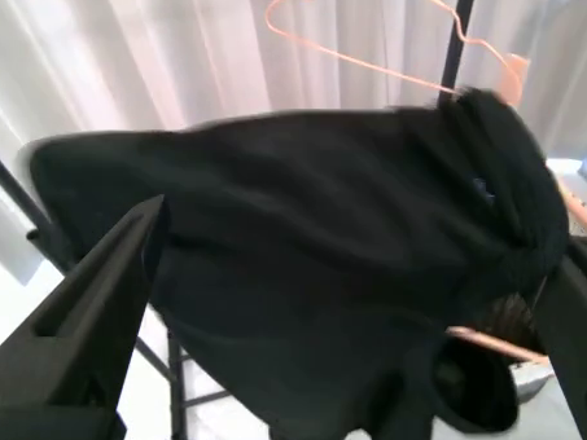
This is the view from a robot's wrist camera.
Quick check: how far is the point at (375, 47) from the point at (178, 35)?
(1) 88.6 cm
(2) 51.3 cm
Answer: 2
Is the point at (14, 44) nearer the camera than the point at (296, 86), or is it the reverse?
(1) the point at (14, 44)
(2) the point at (296, 86)
Answer: 1
For this image, determine the depth of the point at (178, 35).
(1) 60.9 cm
(2) 167.7 cm
(3) 101.0 cm
(4) 36.7 cm
Answer: 3
Which one's further back, the point at (490, 67) or the point at (31, 96)?
(1) the point at (490, 67)
(2) the point at (31, 96)
Answer: 1
I want to know how far the point at (245, 55) is from the camera.
(1) 212.8 cm
(2) 107.4 cm
Answer: 2
What's the depth of the point at (375, 47) in this frame?
(1) 202.5 cm
(2) 113.1 cm
Answer: 2
Report the point-to-point distance between the point at (296, 86) and the point at (490, 67).
(1) 60.6 cm
(2) 107.7 cm
Answer: 1
